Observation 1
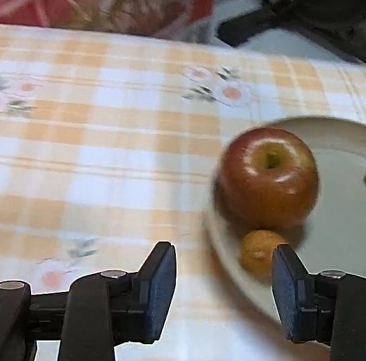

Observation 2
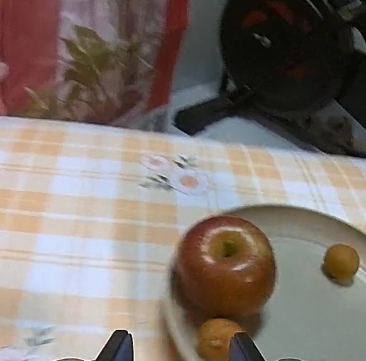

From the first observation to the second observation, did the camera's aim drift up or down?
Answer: up
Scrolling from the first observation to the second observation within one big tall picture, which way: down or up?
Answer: up
